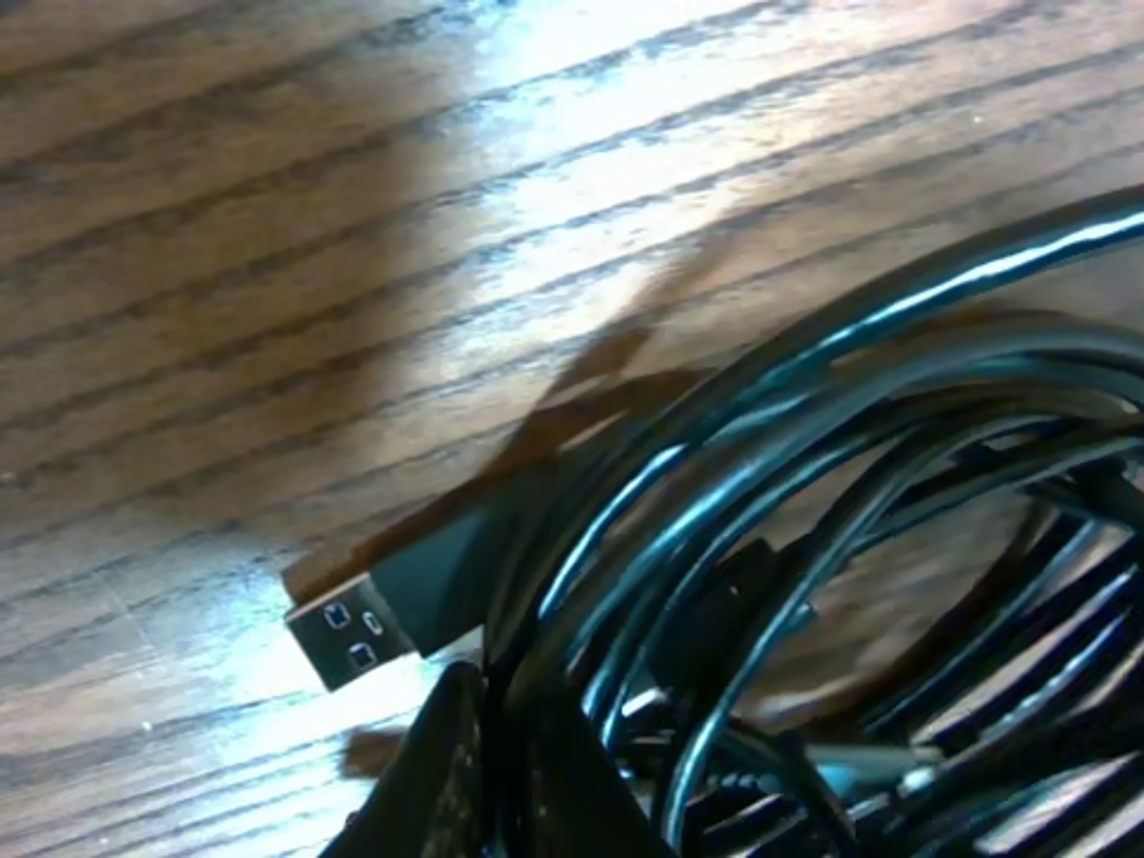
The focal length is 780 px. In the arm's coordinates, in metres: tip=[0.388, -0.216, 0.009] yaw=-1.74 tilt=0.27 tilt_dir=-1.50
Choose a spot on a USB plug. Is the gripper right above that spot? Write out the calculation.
USB plug: pixel (368, 630)
Going straight down, the gripper lands at: (480, 635)
Gap right in the image ≈ -0.015 m
Gap up in the image ≈ 0.003 m
Image right, in the arm's axes = (cos(yaw), sin(yaw)) = (cos(-1.74), sin(-1.74)) = (-0.168, -0.986)
Image up, in the arm's axes = (-sin(yaw), cos(yaw)) = (0.986, -0.168)
Move = gap right × image right + gap up × image up = -0.015 × (-0.168, -0.986) + 0.003 × (0.986, -0.168) = (0.005, 0.014) m
New position = tip + move = (0.388, -0.216) + (0.005, 0.014) = (0.393, -0.202) m
Distance to move = √(0.005² + 0.014²) = 0.015 m
Lined up (within 0.02 m)? 0.015 < 0.02, so yes
